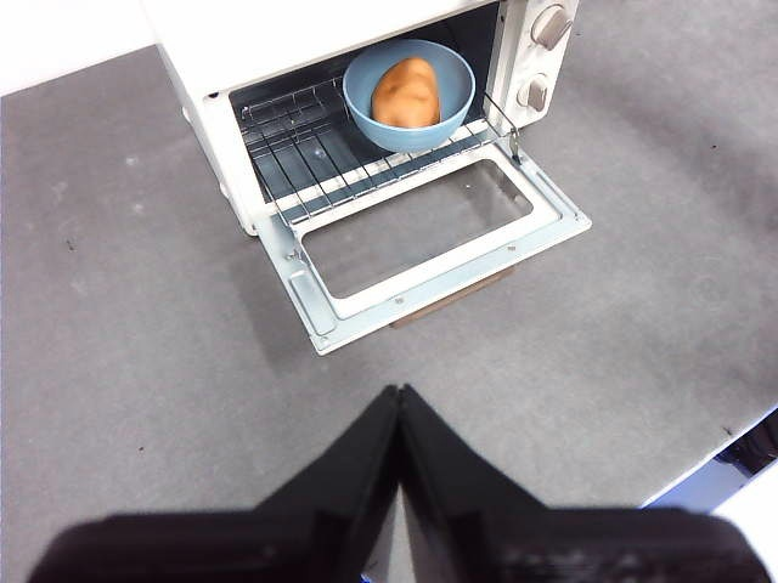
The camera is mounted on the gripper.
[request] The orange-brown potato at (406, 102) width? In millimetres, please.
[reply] 61 millimetres.
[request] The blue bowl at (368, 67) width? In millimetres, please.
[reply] 123 millimetres.
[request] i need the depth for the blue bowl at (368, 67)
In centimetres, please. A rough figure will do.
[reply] 54 centimetres.
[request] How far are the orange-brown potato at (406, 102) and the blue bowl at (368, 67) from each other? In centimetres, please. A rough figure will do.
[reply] 6 centimetres.
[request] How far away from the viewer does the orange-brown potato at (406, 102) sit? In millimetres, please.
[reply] 516 millimetres.
